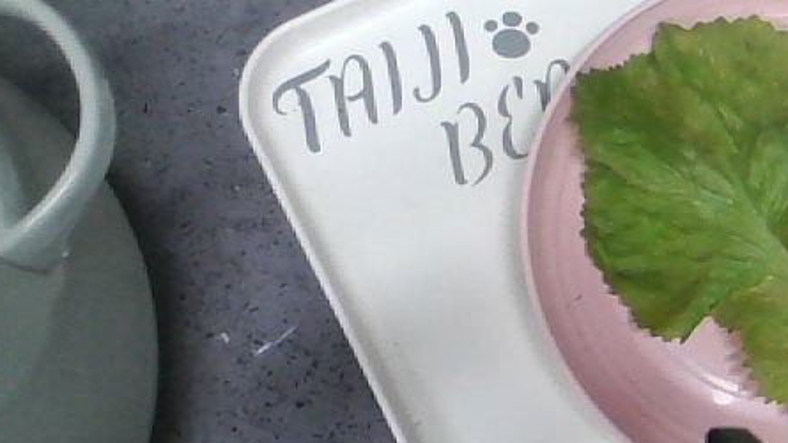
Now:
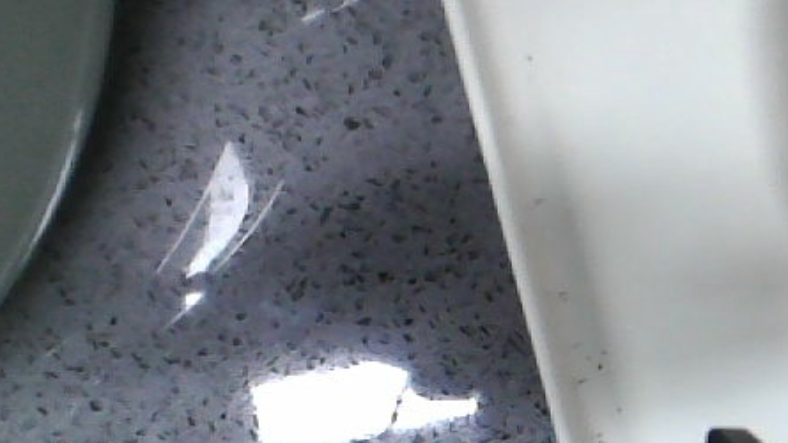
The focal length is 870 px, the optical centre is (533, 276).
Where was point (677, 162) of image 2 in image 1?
[494, 383]
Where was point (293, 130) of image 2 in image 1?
[263, 418]
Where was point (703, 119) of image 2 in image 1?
[503, 355]
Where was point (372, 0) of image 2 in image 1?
[300, 333]
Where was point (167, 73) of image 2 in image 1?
[182, 402]
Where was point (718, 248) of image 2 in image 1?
[530, 428]
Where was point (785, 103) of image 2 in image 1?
[546, 336]
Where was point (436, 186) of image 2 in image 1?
[355, 431]
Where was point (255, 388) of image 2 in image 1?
out of view
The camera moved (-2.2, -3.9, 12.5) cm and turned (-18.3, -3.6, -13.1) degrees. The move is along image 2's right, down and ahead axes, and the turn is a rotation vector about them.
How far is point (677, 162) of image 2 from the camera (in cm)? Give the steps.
In image 1: (494, 383)
Lens distortion: small
Corrected for the turn = (494, 383) rotated by (18.3, 3.6, 13.1) degrees = (557, 99)
Shift in x = 557 - 677 = -120 px
Pixels from centre = 557 - 533 = 24 px
Depth = (focal length × move right - pixels from centre × move ahead) / shift = (870 × (-2.2) - 24 × 12.5) / (-120) = (-1914 - 300) / (-120) = -2214 / (-120) = 18.4 cm
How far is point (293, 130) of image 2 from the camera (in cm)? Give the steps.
In image 1: (263, 418)
Lens distortion: small
Corrected for the turn = (263, 418) rotated by (18.3, 3.6, 13.1) degrees = (326, 81)
Shift in y = 81 - 130 = -49 px
Pixels from centre = 81 - 276 = -195 px
Depth = (focal length × move down - pixels from centre × move ahead) / shift = (870 × (-3.9) - (-195) × 12.5) / (-49) = (-3393 - (-2437.5)) / (-49) = -955.5 / (-49) = 19.5 cm
